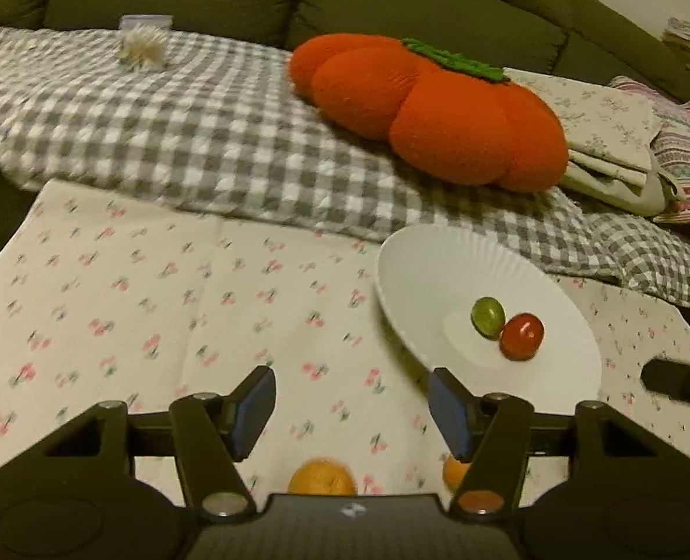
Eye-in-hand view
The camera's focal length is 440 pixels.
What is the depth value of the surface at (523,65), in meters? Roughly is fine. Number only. 0.79
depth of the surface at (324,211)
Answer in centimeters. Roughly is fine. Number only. 40
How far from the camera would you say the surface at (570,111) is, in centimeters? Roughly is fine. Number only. 64
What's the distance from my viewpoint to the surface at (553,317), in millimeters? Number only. 364
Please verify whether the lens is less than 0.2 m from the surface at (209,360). nope
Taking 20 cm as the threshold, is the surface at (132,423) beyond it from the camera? nope
